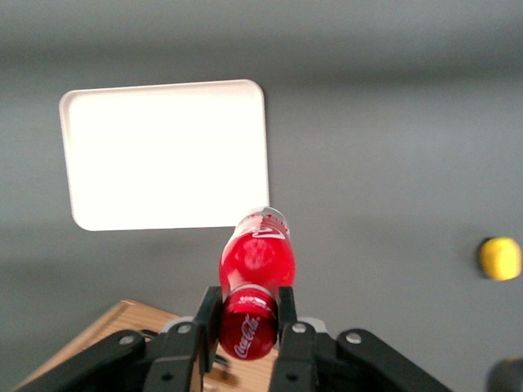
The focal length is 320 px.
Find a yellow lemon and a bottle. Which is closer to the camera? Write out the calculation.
Yellow lemon: pixel (499, 258), depth: about 55.4 cm
Bottle: pixel (254, 261), depth: about 17.9 cm
Compare the depths: 17.9 < 55.4
Closer: bottle
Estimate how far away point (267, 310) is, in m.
0.135
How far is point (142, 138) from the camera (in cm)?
58.5
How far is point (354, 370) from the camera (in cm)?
9.5
